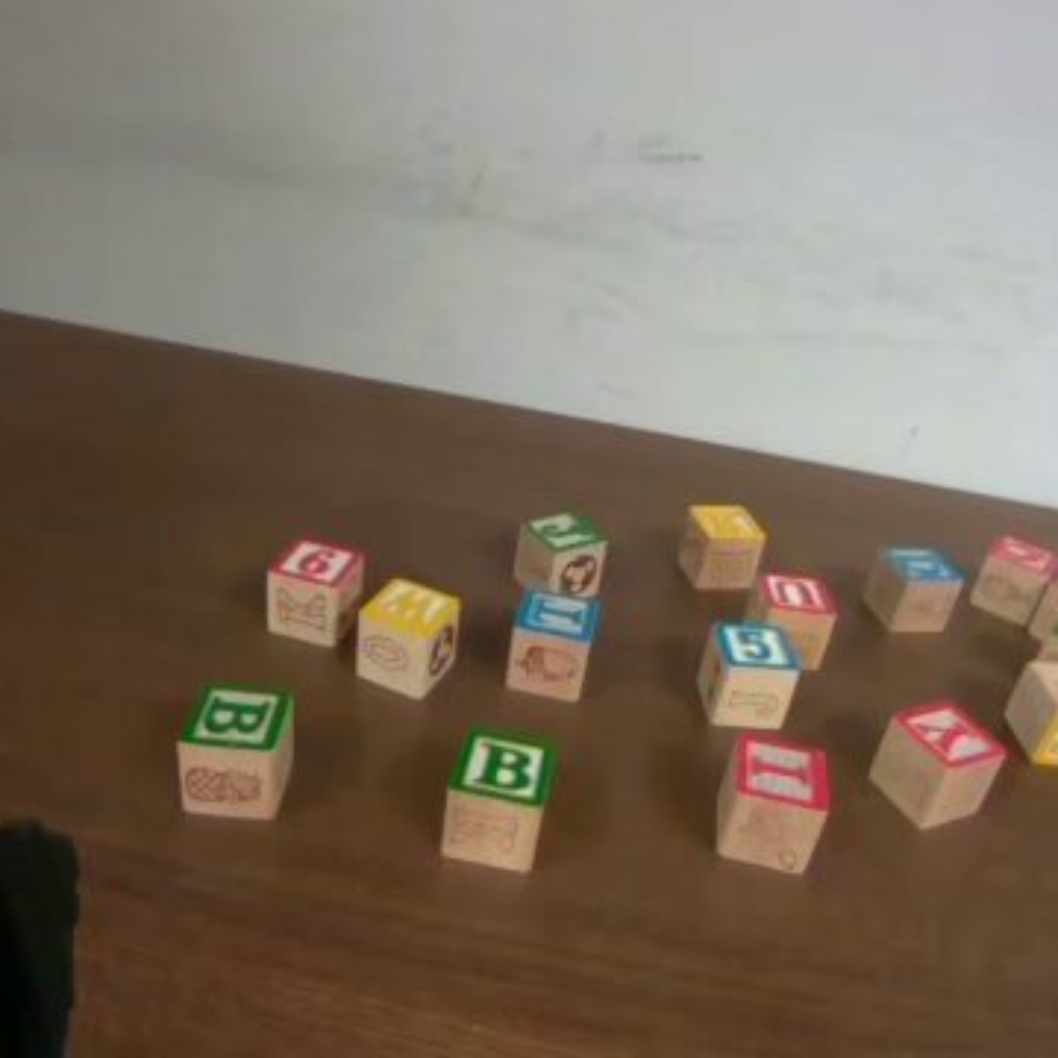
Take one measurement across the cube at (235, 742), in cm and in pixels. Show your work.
Physical size ≈ 4.1 cm
Endpoints: (235, 686), (235, 815)
Size in pixels = 815 − 686 = 129 px
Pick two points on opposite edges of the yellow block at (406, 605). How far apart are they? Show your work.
Physical size ≈ 3.1 cm
Endpoints: (376, 594), (448, 620)
Size in pixels = √((448 − 376)² + (620 − 594)²) = 77 px
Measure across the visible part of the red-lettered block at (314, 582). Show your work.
Physical size ≈ 3.8 cm
Endpoints: (303, 637), (323, 546)
Size in pixels = √((323 − 303)² + (637 − 546)²) = 93 px
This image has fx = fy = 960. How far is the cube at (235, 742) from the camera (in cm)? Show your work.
Depth = focal length × physical size / size in pixels = 960 × 4.1 / 129 = 30.5 cm
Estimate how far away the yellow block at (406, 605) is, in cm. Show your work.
Depth = focal length × physical size / size in pixels = 960 × 3.1 / 77 = 38.6 cm
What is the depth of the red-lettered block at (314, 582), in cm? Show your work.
Depth = focal length × physical size / size in pixels = 960 × 3.8 / 93 = 39.2 cm
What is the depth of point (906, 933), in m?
0.30
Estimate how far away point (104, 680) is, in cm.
35.7
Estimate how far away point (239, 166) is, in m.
0.59
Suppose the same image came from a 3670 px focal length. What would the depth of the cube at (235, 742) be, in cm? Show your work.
Depth = focal length × physical size / size in pixels = 3670 × 4.1 / 129 = 116.6 cm
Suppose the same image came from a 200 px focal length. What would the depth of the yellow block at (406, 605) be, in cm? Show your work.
Depth = focal length × physical size / size in pixels = 200 × 3.1 / 77 = 8.1 cm
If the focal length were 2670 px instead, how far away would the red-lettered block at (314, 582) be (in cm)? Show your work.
Depth = focal length × physical size / size in pixels = 2670 × 3.8 / 93 = 109.1 cm
